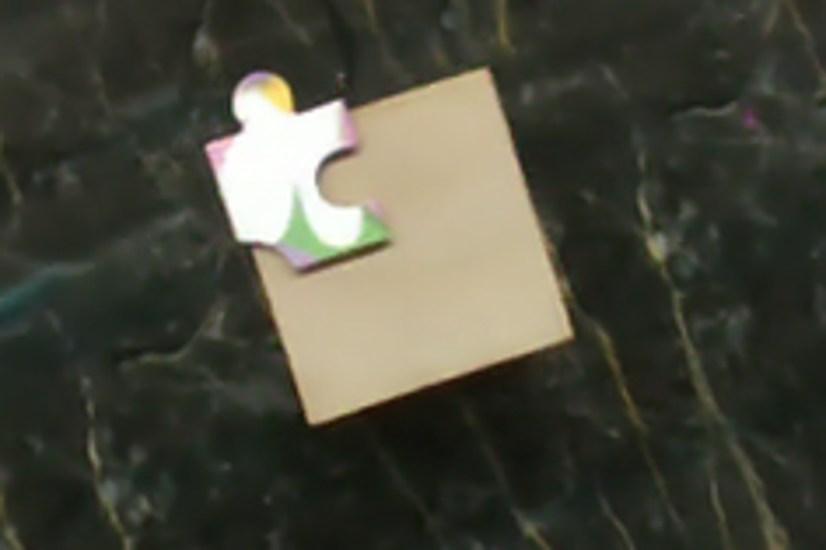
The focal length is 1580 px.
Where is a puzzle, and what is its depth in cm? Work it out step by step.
Location: (267, 162)
Endpoints: (260, 76), (320, 263)
Span in the image = sqrt((320 - 260)^2 + (263 - 76)^2) = 196 px
Actual span ≈ 4.0 cm
Distance = focal length * actual span / span in the image = 1580 * 4.0 / 196 = 32.2 cm
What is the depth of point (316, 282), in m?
0.322
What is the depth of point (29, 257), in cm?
37.7
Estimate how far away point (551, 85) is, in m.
0.383
